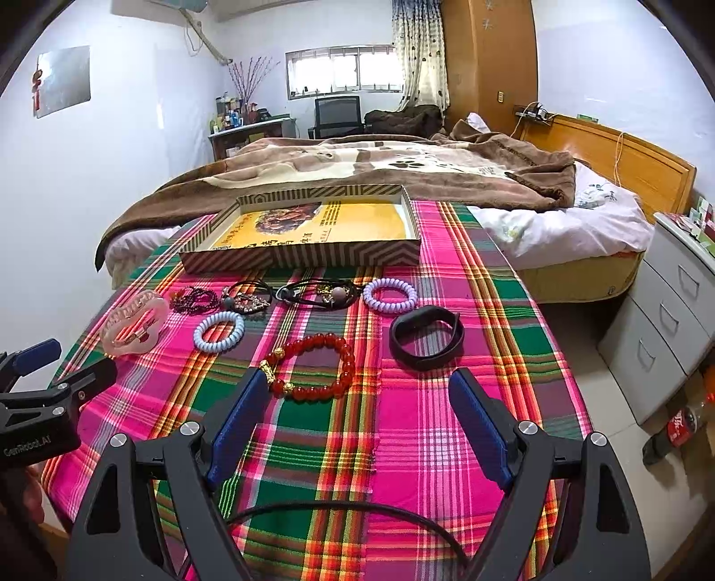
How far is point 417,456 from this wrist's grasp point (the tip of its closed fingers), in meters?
0.077

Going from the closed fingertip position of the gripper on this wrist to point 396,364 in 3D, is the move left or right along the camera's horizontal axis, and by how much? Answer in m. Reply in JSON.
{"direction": "right", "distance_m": 0.032}

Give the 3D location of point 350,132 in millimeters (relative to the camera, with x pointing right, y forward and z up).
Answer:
(-49, 2233, 1562)

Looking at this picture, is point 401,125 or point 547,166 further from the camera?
point 401,125

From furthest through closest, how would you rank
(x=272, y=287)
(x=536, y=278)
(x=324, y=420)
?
1. (x=536, y=278)
2. (x=272, y=287)
3. (x=324, y=420)

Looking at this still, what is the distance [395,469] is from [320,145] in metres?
1.760

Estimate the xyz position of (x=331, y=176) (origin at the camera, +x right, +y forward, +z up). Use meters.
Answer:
(-0.078, 0.828, 0.399)

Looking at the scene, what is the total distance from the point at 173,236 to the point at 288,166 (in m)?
0.566

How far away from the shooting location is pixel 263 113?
2.093 m

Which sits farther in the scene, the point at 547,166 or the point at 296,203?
the point at 547,166

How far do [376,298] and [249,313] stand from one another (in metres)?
0.132

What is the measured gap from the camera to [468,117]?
61.15 inches

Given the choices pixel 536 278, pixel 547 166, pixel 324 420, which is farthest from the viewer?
pixel 547 166

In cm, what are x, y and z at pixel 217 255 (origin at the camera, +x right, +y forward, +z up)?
(-17.7, 32.1, 5.7)

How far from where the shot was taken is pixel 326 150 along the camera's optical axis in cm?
120.0

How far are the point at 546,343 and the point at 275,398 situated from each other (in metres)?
0.242

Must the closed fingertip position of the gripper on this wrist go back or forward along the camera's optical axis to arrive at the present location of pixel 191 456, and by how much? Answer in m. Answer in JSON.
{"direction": "back", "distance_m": 0.072}

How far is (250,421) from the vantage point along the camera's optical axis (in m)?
0.090

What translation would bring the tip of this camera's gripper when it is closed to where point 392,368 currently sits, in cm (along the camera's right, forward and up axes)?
(2.8, 8.0, -1.7)

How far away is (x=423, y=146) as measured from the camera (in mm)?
1441

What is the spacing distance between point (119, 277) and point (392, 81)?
2749 mm

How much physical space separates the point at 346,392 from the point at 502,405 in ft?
0.430

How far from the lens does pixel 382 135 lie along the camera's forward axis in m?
1.620

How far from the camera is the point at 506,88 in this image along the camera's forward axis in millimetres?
1344

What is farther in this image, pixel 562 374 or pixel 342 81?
pixel 342 81

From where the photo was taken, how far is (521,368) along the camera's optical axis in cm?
19.5

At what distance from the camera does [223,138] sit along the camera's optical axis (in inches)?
80.79
